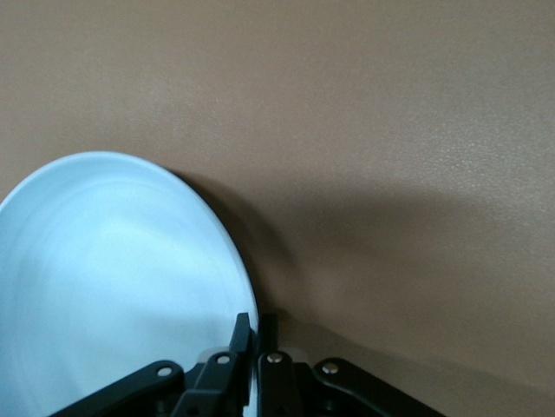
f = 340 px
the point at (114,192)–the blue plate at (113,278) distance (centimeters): 5.2
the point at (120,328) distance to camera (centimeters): 19.8
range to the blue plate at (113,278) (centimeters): 19.9
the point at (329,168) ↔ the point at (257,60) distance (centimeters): 6.4
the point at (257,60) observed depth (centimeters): 16.2
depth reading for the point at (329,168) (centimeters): 15.2
